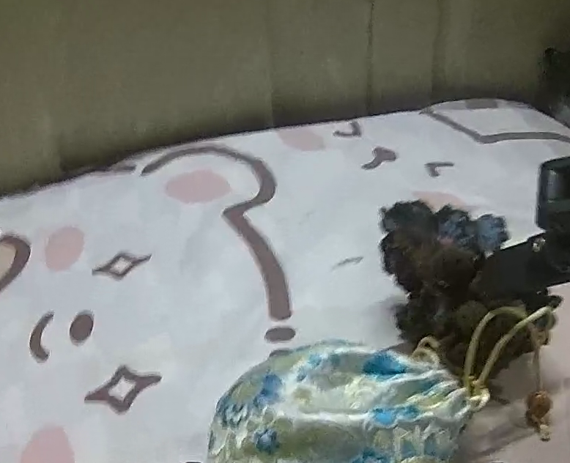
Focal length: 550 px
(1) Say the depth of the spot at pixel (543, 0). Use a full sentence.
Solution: The spot at pixel (543, 0) has a depth from the camera of 49.5 cm.
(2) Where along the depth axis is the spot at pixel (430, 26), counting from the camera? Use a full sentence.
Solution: The photo places the spot at pixel (430, 26) at a depth of 48.2 cm.
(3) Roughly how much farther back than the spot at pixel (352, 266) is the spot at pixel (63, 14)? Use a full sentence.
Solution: Along the optical axis, the spot at pixel (63, 14) lies beyond the spot at pixel (352, 266) by 6.9 cm.
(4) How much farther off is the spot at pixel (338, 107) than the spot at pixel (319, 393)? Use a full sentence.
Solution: The depth of the spot at pixel (338, 107) minus the depth of the spot at pixel (319, 393) comes out to 30.6 cm.
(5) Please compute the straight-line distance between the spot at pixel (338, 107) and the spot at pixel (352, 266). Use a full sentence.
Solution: The estimated distance from the spot at pixel (352, 266) to the spot at pixel (338, 107) is 23.5 cm.
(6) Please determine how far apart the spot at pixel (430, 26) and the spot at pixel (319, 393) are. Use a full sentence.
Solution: The 3D distance between the spot at pixel (430, 26) and the spot at pixel (319, 393) comes to 40.5 cm.
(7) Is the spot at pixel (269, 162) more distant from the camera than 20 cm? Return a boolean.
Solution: true
